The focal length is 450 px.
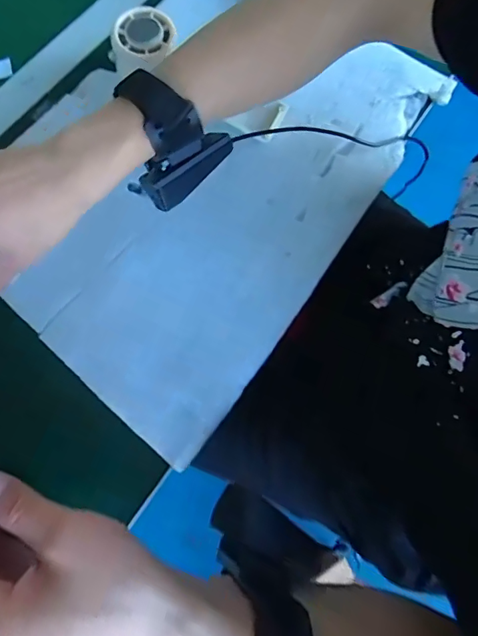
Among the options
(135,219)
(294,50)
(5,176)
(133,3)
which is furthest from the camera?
(133,3)

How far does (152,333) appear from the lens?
0.358 m

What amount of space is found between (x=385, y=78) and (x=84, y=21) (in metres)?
0.311

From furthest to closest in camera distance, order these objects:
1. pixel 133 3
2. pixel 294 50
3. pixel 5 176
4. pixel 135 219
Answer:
1. pixel 133 3
2. pixel 135 219
3. pixel 294 50
4. pixel 5 176

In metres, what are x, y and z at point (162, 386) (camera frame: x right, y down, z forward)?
(-0.059, 0.043, 0.359)

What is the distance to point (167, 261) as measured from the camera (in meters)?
0.359

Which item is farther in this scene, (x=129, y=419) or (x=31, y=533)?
(x=129, y=419)

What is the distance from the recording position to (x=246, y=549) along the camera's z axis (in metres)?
0.319

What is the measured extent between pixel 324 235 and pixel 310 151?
7.6cm

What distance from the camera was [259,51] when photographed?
0.952 feet

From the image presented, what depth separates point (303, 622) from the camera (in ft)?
1.025

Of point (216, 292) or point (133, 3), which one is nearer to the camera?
point (216, 292)

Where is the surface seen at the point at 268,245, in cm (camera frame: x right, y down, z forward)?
(2.3, -6.6, 37.3)

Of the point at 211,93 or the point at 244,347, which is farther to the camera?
the point at 244,347

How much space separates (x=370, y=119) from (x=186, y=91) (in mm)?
176

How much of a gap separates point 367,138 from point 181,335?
0.234 metres

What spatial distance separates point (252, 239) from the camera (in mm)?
372

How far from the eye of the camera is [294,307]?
37.1cm

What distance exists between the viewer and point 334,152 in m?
0.380

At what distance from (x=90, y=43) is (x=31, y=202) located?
0.264 meters

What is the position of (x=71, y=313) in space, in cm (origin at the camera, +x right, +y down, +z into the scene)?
(-12.9, -0.8, 34.4)

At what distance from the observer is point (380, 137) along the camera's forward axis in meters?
0.386

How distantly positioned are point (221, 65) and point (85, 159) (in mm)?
131
